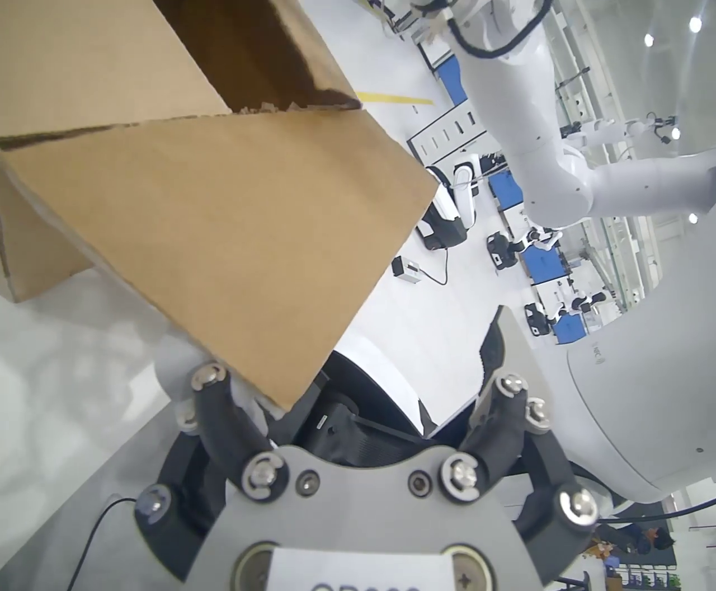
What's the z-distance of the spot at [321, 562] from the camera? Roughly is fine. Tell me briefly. 5 cm from the camera.
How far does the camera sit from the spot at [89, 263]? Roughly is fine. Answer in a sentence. That's 19 cm.
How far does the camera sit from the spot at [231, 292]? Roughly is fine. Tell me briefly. Around 11 cm.
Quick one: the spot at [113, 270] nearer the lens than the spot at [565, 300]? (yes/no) Yes.
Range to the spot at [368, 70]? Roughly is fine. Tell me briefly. Looks like 275 cm.
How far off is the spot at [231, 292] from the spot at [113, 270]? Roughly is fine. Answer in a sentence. The distance is about 4 cm.
